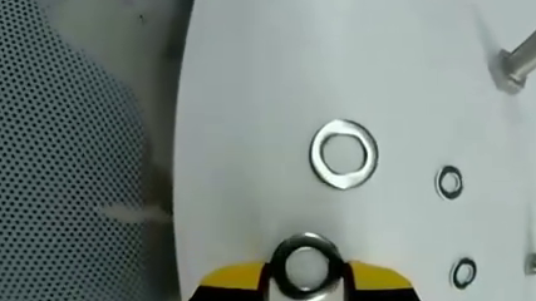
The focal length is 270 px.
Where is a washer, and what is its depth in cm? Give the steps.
Position in the image: (339, 127)
Endpoints: (319, 130), (367, 178)
Apparent span = sqrt((367 - 319)^2 + (178 - 130)^2) = 68 px
Physical span ≈ 3.6 cm
Distance from the camera = focal length * physical span / apparent span = 270 * 3.6 / 68 = 14.3 cm
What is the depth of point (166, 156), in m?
0.147
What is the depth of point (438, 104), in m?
0.142
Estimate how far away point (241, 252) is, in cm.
12.5
